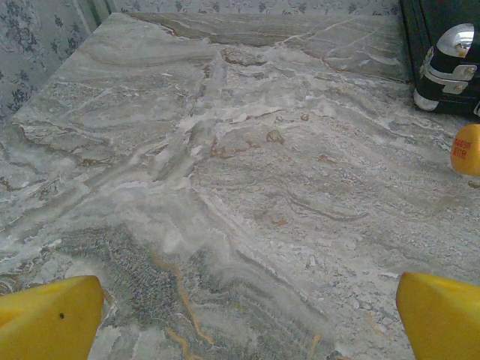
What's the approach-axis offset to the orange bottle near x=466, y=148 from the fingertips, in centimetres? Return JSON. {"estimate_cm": 9.2}
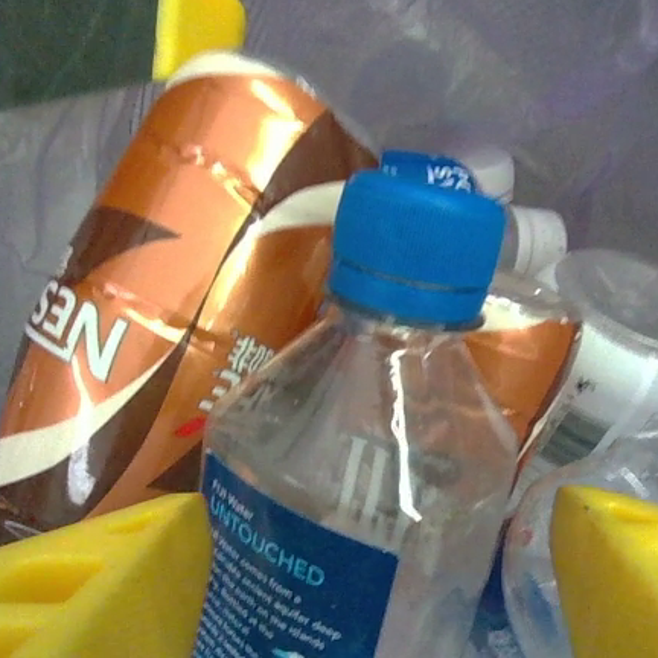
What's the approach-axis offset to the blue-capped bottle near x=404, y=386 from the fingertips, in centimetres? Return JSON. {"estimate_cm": 1.1}
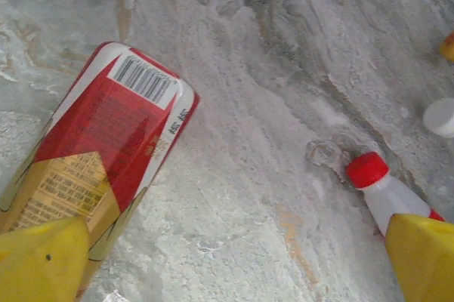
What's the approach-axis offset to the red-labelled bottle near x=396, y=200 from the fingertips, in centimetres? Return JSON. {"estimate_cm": 11.3}
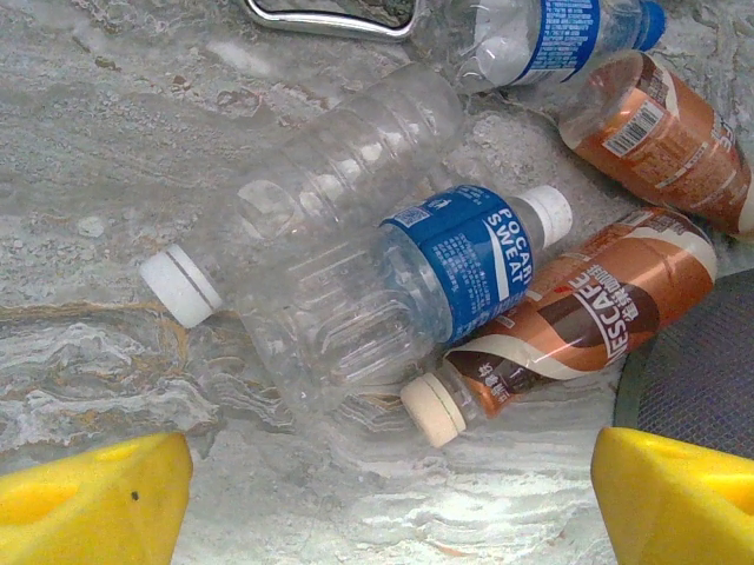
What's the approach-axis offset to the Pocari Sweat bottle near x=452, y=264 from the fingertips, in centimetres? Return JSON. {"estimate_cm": 10.3}
